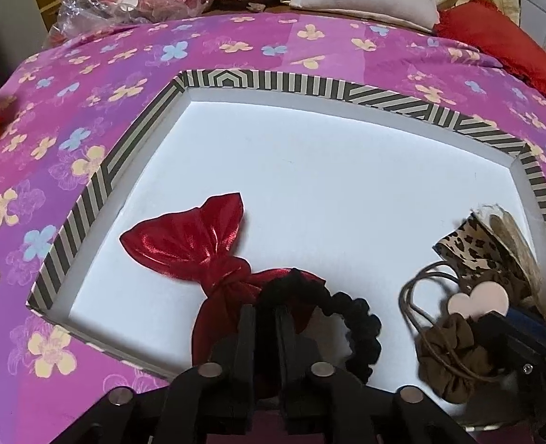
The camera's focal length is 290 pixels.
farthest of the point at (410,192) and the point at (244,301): The point at (410,192)
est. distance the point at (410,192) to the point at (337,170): 0.055 meters
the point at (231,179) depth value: 0.195 meters
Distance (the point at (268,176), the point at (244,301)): 0.100 meters
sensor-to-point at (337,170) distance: 0.200 meters
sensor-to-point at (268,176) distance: 0.197 meters
